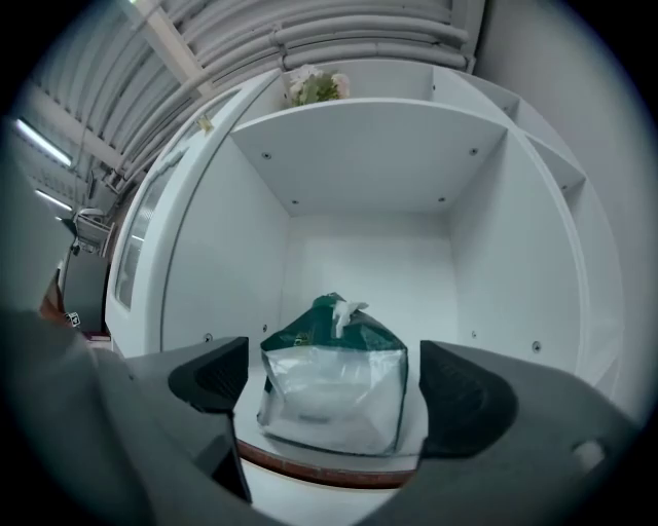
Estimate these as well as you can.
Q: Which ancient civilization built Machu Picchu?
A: The Inca built Machu Picchu in the 15th century.
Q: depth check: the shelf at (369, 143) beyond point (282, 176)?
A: no
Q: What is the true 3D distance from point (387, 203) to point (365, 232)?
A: 8.3cm
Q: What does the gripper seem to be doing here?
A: Picking up or placing a package
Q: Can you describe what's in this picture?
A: A gripper's two dark-tipped jaws are on either side of a green and clear plastic package in a white cabinet, with flowers on the level above and pipes along the ceiling.
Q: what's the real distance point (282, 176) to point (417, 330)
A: 41.1cm
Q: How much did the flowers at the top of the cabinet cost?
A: Can't tell from the photo.
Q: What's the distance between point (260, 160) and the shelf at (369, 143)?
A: 17.8cm
